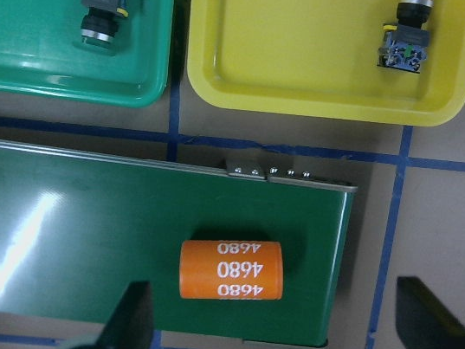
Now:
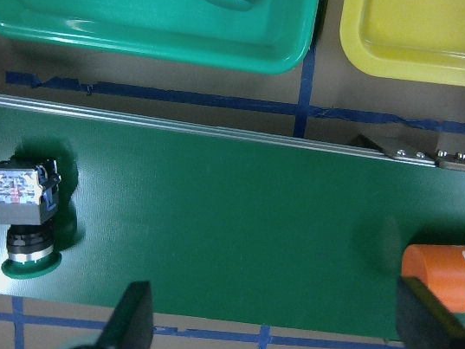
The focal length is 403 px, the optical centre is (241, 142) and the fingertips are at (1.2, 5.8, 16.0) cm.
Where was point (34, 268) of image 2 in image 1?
out of view
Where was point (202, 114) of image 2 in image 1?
[84, 142]
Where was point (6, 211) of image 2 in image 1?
out of view
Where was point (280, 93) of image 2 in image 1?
[153, 124]
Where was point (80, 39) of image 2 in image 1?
out of view
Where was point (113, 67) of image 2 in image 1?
[8, 104]
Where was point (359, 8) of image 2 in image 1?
[202, 51]
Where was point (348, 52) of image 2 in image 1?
[196, 88]
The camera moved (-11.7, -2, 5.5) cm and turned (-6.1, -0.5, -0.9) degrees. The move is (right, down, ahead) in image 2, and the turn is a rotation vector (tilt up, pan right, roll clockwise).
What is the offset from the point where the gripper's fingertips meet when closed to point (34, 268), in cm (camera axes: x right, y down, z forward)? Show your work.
Match in image 1: out of view, so can't triangulate
Depth by eye ≈ 28.5 cm
Right of the camera = (x − centre x) × depth / focal length = (34 − 241) × 28.5 / 403 = -14.6 cm
Down from the camera = (y − centre y) × depth / focal length = (268 − 142) × 28.5 / 403 = 8.9 cm
From the fingertips = (right, down, depth) − fingertips = (-14.6, 8.9, 28.5) − (1.2, 5.8, 16.0) = (-15.8, 3.1, 12.5) cm
Between the fingers? no
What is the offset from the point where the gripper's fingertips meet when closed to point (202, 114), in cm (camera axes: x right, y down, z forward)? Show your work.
Match in image 1: (84, 142)
Lens distortion: small
Without the rotation = (84, 142) rotated by (6.1, 0.5, 0.9) degrees = (87, 97)
Parallax in x = 87 − 202 = -115 px
Pixels from centre = 87 − 241 = -154 px
Depth = (focal length × move right − pixels from centre × move ahead) / parallax = (403 × (-11.7) − (-154) × 5.5) / (-115) = (-4715.1 − (-847)) / (-115) = -3868.1 / (-115) = 33.6 cm
Right of the camera = (x − centre x) × depth / focal length = (202 − 241) × 33.6 / 403 = -3.3 cm
Down from the camera = (y − centre y) × depth / focal length = (114 − 142) × 33.6 / 403 = -2.3 cm
From the fingertips = (right, down, depth) − fingertips = (-3.3, -2.3, 33.6) − (1.2, 5.8, 16.0) = (-4.5, -8.1, 17.6) cm
Between the fingers? no
